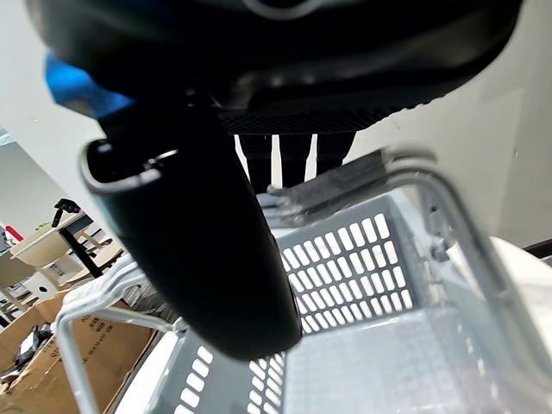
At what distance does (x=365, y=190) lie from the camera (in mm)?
90

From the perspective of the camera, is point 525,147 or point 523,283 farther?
point 525,147

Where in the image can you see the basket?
[362,285]

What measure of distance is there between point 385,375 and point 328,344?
90 millimetres

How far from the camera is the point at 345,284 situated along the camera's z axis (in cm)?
34.7

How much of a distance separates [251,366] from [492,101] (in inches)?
25.78

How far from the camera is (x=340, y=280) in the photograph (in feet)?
1.131

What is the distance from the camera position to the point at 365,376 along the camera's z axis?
33.1 centimetres

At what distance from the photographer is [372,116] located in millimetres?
69

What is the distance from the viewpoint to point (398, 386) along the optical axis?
302 mm

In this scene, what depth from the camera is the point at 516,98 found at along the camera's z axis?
0.513m

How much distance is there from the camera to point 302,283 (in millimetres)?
353

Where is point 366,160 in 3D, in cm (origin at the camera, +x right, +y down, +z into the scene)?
(3.5, -2.1, 10.0)

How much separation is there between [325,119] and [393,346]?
1.189ft

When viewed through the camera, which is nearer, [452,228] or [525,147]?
[452,228]

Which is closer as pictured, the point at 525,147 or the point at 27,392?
the point at 525,147

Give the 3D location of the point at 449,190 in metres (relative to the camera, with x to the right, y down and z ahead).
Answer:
(0.064, -0.009, 0.095)
